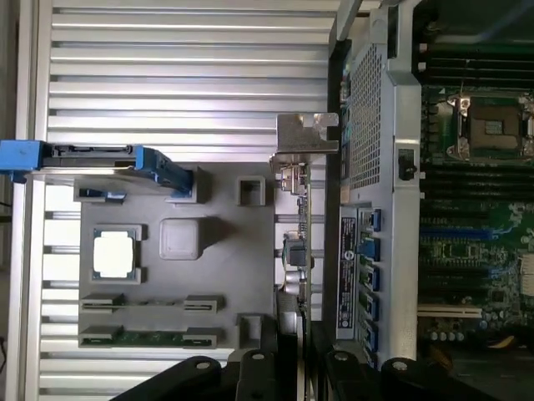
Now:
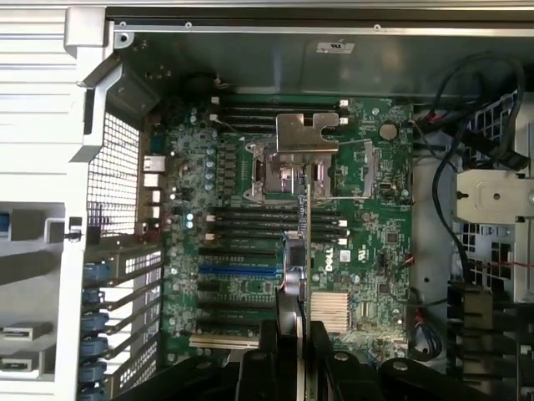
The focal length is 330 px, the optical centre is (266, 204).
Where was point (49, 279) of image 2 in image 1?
[223, 248]
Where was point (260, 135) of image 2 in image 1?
[462, 88]
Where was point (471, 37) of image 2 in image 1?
out of view
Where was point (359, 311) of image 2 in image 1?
out of view
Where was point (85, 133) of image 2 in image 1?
[389, 56]
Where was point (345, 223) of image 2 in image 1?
out of view
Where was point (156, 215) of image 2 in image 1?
hidden
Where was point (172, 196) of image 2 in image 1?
hidden
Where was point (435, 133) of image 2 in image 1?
out of view
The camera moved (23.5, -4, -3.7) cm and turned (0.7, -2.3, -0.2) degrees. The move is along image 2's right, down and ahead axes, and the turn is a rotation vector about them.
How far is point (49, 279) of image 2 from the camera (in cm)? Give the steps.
Same point in image 1: (223, 248)
Lens distortion: small
Without the rotation = (223, 248) rotated by (-0.7, 2.3, 0.2) degrees = (236, 252)
Disparity in x = 236 - 49 = 187 px
Pixels from centre = 236 - 266 = -30 px
Depth = (focal length · move right - pixels from centre · move ahead) / disparity = (330 · 23.5 - (-30) · (-3.7)) / 187 = (7755 - 111) / 187 = 7644 / 187 = 40.9 cm
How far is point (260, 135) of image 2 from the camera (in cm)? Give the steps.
Same point in image 1: (462, 88)
Lens distortion: small
Without the rotation = (462, 88) rotated by (-0.7, 2.3, 0.2) degrees = (480, 90)
Disparity in x = 480 - 260 = 220 px
Pixels from centre = 480 - 266 = 214 px
Depth = (focal length · move right - pixels from centre · move ahead) / disparity = (330 · 23.5 - 214 · (-3.7)) / 220 = (7755 - (-791.8)) / 220 = 8546.8 / 220 = 38.8 cm
